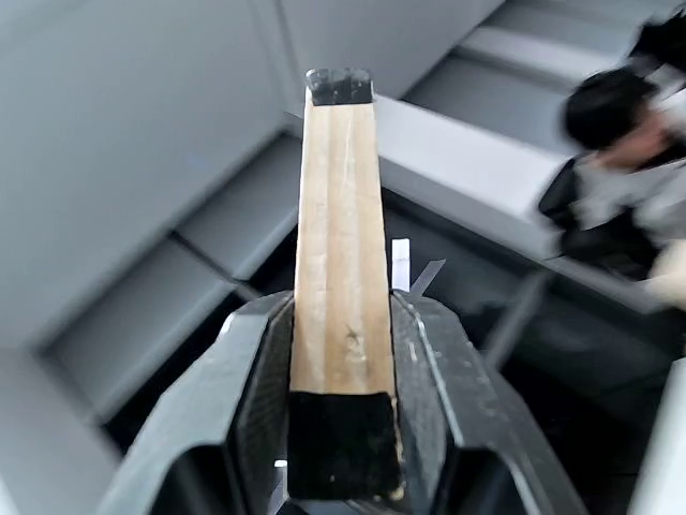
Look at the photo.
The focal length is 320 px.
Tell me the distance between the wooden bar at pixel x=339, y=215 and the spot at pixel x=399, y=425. Roughly 6.3 centimetres.
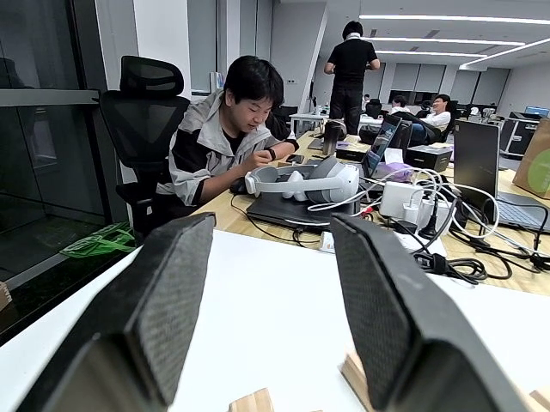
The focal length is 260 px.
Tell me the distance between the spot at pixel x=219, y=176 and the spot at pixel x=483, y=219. Roughly 81.8 centimetres.
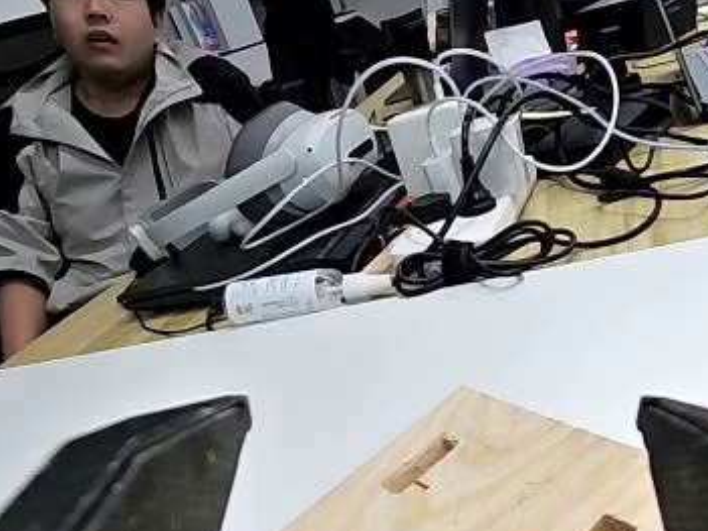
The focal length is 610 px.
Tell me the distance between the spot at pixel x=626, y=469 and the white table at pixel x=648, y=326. Roughly 13.8 centimetres.
